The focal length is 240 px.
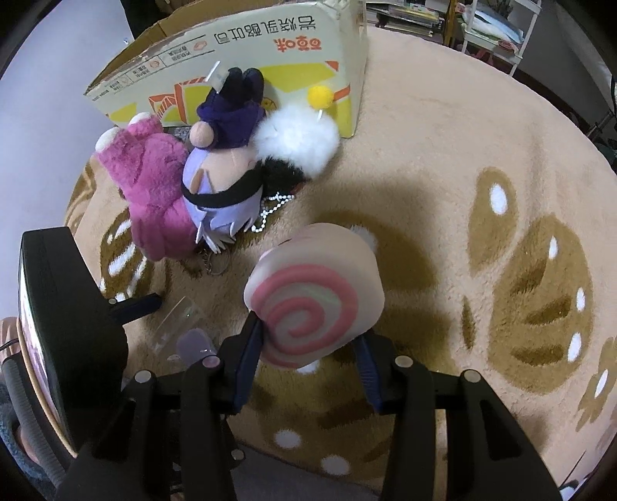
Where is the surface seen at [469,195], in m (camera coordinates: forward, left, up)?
(0.133, -0.111, 0.041)

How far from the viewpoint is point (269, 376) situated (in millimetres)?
139

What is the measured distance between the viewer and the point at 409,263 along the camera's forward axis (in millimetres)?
134

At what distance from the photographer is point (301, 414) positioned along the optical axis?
13.0 cm

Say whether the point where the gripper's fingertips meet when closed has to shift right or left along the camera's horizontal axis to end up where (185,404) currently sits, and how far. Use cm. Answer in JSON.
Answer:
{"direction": "left", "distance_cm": 3.6}

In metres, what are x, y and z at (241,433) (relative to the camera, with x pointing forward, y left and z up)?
(0.134, 0.048, -0.130)

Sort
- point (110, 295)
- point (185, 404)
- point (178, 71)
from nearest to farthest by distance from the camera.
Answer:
point (185, 404)
point (178, 71)
point (110, 295)

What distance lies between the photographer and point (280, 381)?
0.137 metres

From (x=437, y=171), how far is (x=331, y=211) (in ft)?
0.266

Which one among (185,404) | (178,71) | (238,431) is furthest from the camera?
(238,431)

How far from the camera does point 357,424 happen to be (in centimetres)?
12.3

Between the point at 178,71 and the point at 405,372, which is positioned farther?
the point at 178,71

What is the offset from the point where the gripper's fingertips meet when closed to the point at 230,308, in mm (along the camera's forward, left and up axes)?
(21, 52, 2)

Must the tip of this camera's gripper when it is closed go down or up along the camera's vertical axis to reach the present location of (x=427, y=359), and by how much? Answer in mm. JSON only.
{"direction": "down", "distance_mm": 26}

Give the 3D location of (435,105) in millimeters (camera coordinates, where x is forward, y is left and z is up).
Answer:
(149, -107, 126)

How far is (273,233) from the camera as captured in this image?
153 mm

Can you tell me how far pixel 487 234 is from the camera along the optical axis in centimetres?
12.6

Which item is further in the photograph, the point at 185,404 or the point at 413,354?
the point at 413,354

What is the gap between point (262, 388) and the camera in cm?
13.8

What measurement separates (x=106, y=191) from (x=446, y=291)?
1.165ft

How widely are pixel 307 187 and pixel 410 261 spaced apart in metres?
0.081

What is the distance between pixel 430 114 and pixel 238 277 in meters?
0.194

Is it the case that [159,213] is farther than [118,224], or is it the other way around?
[118,224]

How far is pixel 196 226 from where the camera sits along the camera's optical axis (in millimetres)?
125

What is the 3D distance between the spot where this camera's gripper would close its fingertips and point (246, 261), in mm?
58

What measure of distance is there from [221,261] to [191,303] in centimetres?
4.0
